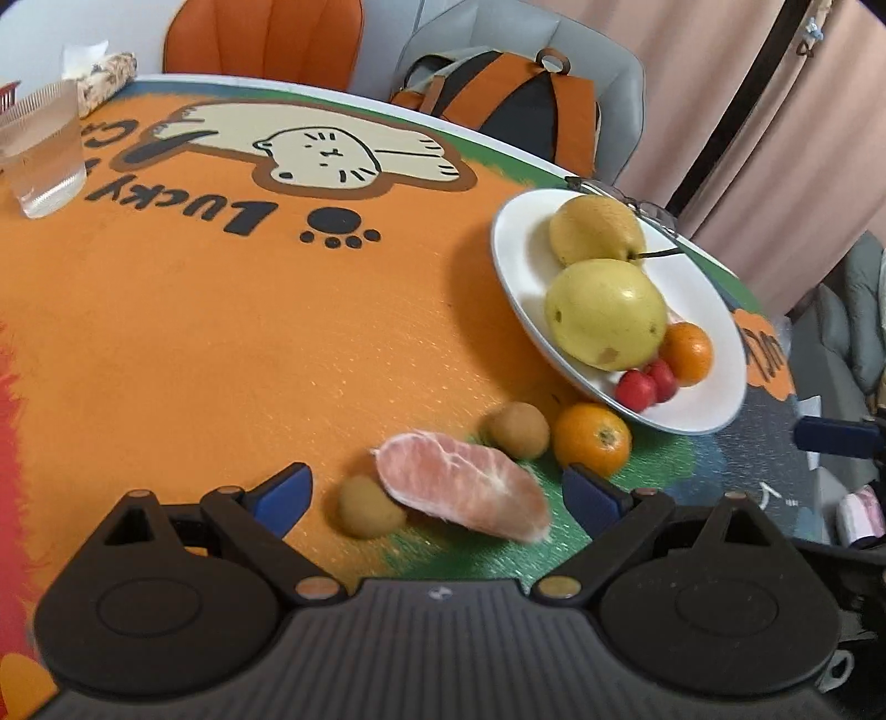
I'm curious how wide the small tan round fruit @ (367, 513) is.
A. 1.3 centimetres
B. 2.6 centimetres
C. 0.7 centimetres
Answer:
B
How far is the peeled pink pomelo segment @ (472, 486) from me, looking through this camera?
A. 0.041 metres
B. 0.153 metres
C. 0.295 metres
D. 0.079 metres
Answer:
B
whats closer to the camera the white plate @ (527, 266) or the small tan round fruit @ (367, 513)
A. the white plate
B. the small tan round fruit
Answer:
B
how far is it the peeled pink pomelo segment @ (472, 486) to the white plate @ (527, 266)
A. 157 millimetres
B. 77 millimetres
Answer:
A
